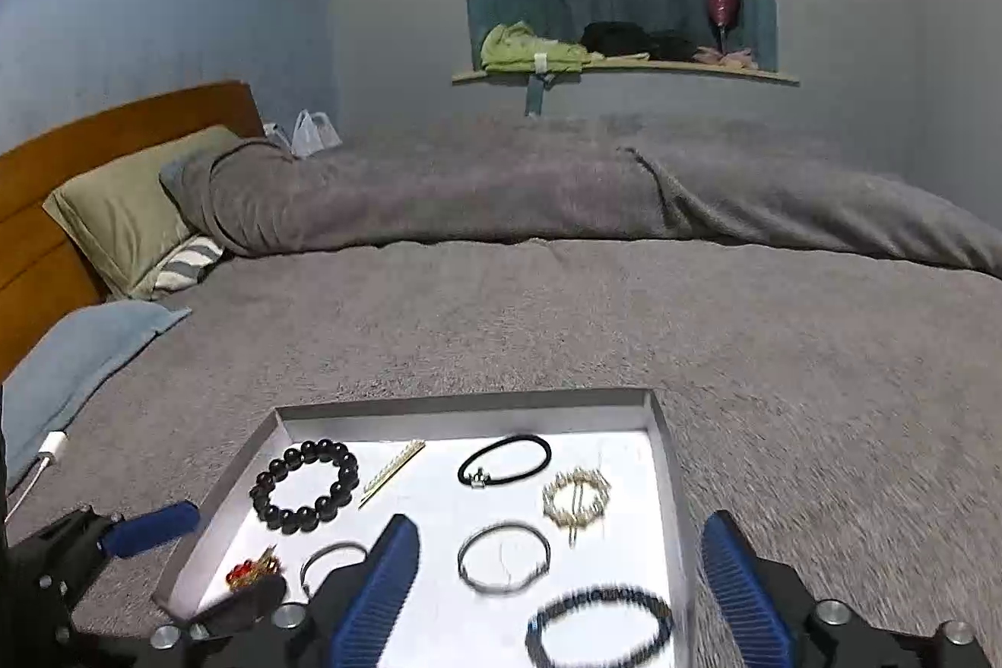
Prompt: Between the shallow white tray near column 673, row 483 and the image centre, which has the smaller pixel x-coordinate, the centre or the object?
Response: the centre

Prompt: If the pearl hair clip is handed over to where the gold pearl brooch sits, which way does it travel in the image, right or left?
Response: right

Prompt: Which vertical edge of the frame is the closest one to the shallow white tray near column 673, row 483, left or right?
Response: right

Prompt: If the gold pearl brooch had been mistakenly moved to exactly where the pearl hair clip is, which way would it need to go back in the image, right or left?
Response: right

